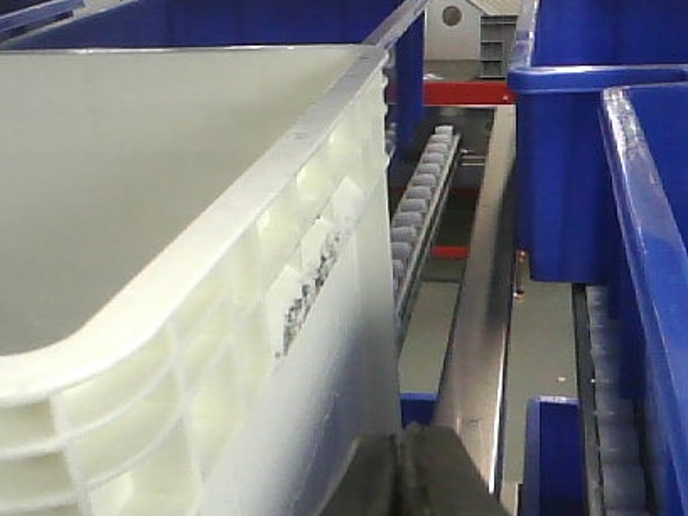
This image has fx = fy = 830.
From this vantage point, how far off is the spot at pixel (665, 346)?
23.0 cm

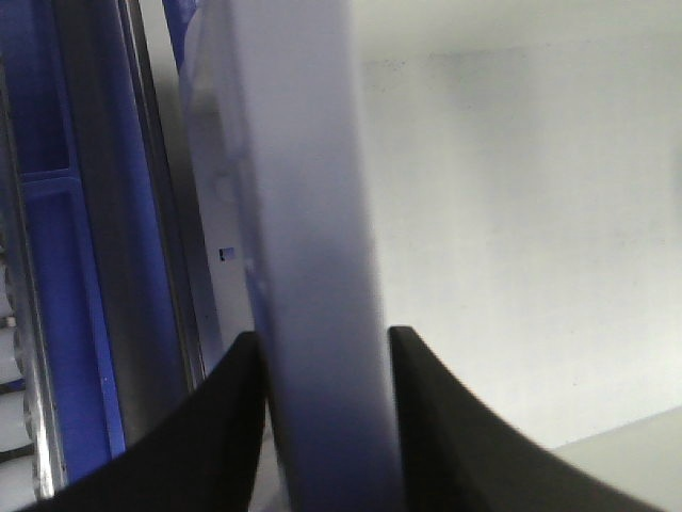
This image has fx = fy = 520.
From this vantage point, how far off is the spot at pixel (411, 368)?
9.7 cm

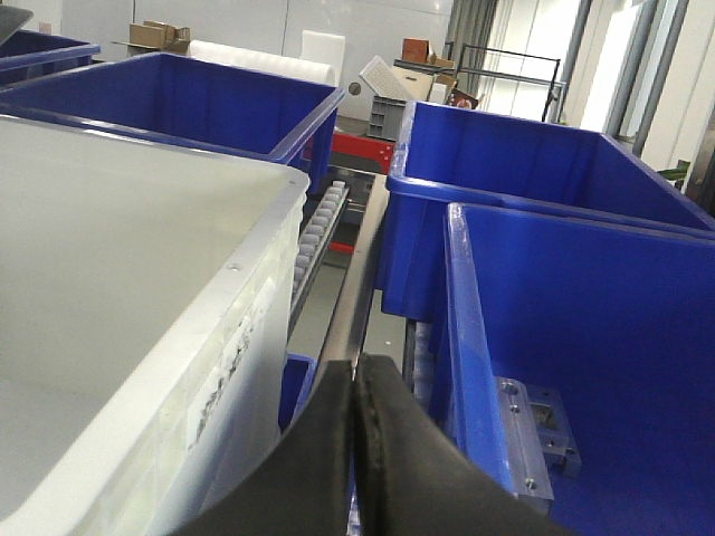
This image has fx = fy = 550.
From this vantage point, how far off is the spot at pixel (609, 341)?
57.1 cm

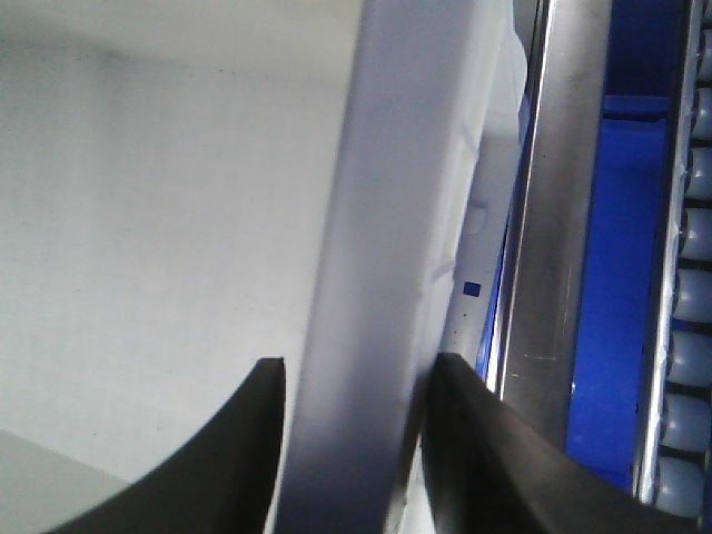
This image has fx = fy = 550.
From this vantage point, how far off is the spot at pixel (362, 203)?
8.3 cm

